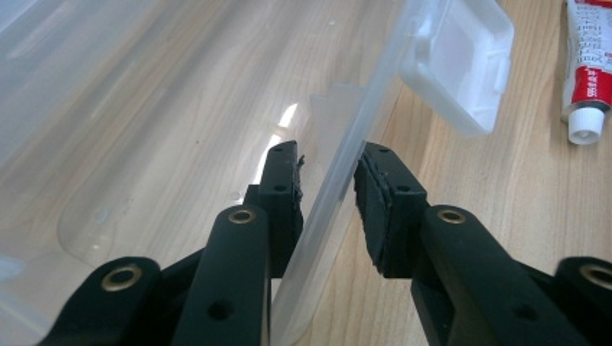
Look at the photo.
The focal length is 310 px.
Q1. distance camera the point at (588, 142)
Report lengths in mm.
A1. It's 176 mm away.

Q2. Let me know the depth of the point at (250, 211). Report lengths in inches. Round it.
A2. Looks like 3 in.

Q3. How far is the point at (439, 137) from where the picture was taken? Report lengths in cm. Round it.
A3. 20 cm.

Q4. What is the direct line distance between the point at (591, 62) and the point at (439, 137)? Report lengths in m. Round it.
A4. Around 0.10 m, point to point.

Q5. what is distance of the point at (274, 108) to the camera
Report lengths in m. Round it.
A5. Looks like 0.22 m.

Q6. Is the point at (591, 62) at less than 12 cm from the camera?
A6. No.

